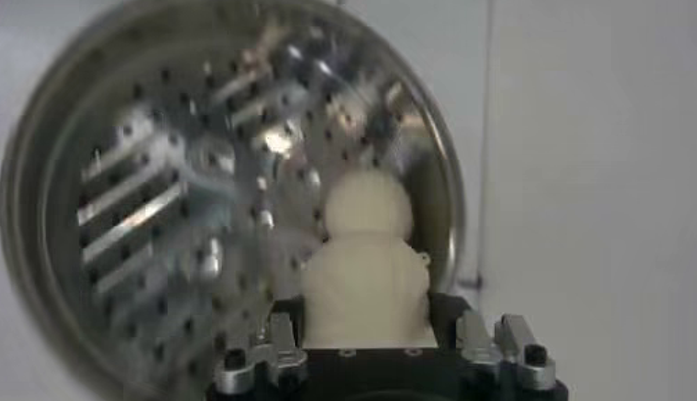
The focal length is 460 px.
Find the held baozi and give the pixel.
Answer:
(366, 294)

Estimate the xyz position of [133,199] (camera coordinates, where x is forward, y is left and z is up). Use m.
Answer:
(0.327, 0.155, 0.001)

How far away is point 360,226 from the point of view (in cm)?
35.1

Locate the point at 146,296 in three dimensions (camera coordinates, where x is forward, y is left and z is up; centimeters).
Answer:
(31.8, 14.2, -6.7)

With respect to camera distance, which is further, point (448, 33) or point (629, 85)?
point (448, 33)

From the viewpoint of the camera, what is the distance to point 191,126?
0.355 metres

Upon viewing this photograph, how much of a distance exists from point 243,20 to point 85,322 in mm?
242

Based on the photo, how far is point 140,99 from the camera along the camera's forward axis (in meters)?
0.343

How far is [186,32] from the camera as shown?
34.7cm

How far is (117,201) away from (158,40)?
4.83 inches

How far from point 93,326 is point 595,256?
18.98 inches

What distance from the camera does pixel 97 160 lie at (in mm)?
323

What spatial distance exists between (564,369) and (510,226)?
19.1 centimetres

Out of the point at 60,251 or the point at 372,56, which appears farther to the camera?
the point at 372,56

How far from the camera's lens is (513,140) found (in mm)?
636

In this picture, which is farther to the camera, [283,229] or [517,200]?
[517,200]

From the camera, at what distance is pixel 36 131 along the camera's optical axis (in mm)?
260

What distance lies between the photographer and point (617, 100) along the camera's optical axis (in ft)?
1.622
